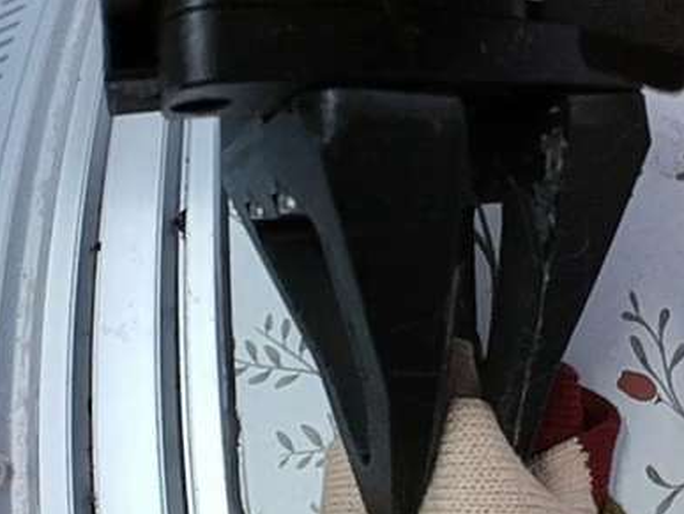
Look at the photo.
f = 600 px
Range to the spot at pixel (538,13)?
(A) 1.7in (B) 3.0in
B
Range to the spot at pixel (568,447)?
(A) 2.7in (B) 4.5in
B
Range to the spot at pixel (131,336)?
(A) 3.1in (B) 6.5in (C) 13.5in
B
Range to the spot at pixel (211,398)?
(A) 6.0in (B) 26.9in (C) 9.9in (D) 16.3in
A
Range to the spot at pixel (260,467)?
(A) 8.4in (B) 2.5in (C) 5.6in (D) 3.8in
C
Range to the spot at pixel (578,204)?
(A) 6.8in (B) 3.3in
B
